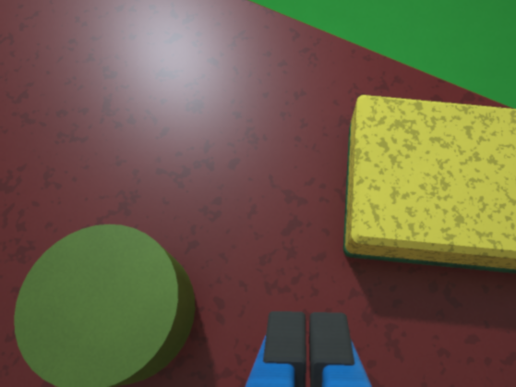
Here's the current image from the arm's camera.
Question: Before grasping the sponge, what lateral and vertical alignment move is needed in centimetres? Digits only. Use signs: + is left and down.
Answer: -5.6, -1.3

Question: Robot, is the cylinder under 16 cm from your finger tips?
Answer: yes

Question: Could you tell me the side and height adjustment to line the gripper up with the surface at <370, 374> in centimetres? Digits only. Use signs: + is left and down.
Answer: -2.2, 4.9

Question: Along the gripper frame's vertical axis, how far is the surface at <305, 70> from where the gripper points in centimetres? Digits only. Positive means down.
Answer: -4.9

